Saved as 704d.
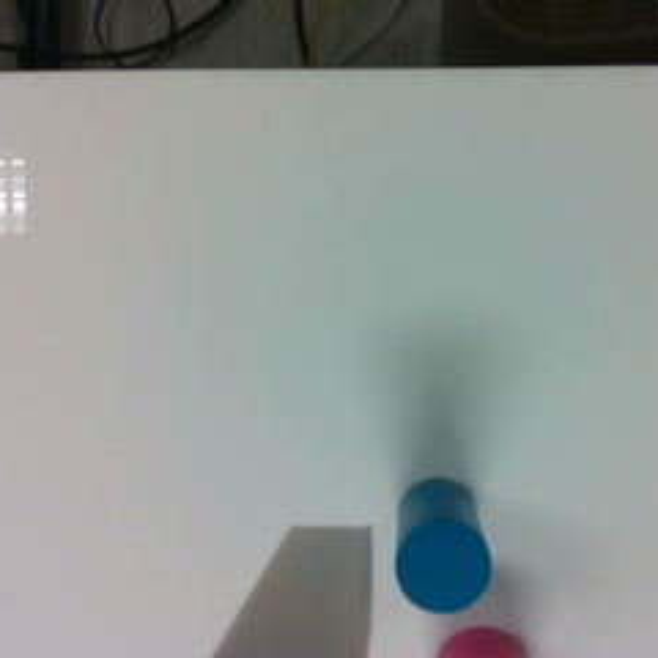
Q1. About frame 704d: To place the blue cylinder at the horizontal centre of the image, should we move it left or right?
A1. left

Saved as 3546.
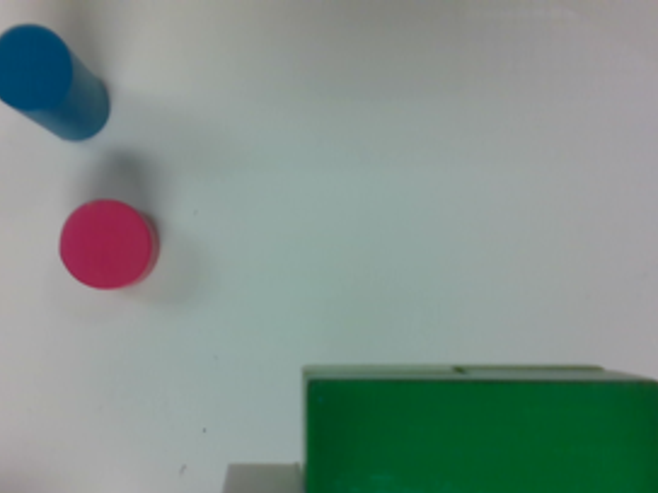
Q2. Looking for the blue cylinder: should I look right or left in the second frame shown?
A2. left

